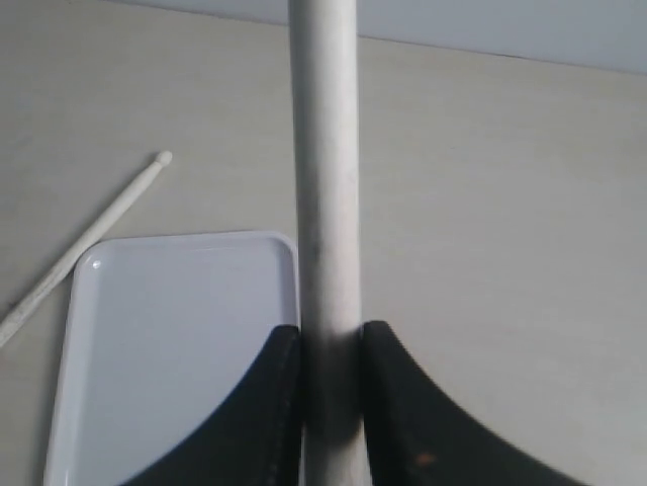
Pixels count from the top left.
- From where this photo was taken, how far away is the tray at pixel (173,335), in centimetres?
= 43.1
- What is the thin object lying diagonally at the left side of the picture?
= It is a pale stick with a rounded tip that looks like a drumstick.
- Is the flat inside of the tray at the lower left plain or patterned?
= The inside of the tray is plain and smooth, with no pattern.
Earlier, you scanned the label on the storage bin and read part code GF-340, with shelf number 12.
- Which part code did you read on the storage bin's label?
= The part code you read was GF-340.
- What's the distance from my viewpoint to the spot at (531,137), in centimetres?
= 55.8
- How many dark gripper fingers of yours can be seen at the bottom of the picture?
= Two of your dark gripper fingers can be seen.
